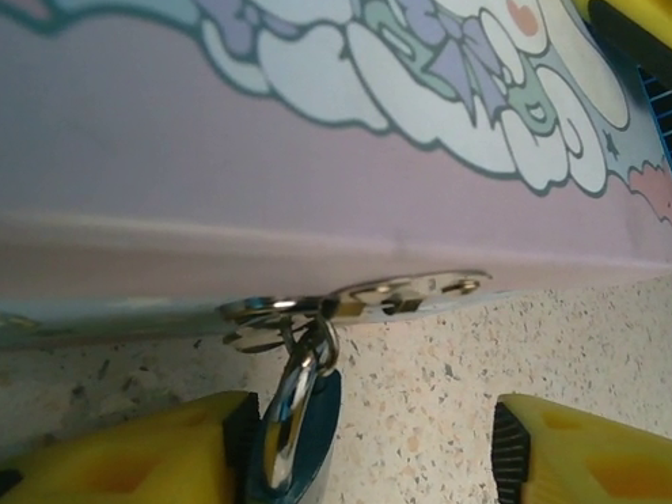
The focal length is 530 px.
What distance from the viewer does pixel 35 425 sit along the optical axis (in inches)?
3.45

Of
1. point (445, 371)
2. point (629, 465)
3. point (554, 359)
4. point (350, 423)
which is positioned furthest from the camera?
point (554, 359)

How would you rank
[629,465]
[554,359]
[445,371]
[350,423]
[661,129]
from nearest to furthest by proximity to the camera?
1. [629,465]
2. [350,423]
3. [445,371]
4. [554,359]
5. [661,129]

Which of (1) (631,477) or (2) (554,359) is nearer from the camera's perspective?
(1) (631,477)

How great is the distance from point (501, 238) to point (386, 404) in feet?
0.310

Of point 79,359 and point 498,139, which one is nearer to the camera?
point 498,139

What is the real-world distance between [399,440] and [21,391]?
0.292ft

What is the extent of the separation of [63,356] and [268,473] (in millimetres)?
42

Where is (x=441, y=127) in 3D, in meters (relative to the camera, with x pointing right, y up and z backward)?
(0.011, 0.013, -0.052)

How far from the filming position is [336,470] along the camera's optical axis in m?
0.124

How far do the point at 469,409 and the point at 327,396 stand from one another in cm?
9.1

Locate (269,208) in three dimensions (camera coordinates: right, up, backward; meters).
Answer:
(-0.004, 0.003, -0.036)

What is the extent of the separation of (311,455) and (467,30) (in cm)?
6.4

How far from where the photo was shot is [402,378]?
0.481 ft

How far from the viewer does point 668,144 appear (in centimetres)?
48.9

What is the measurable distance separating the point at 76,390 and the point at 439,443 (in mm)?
97

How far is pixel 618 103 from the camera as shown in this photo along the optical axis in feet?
0.319

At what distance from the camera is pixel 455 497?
0.148m

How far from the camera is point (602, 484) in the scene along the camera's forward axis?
0.064m

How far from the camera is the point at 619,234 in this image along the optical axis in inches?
3.12

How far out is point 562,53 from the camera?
0.083 m

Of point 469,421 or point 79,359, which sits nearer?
point 79,359

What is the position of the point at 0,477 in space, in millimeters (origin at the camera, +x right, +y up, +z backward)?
(-40, -27, -66)
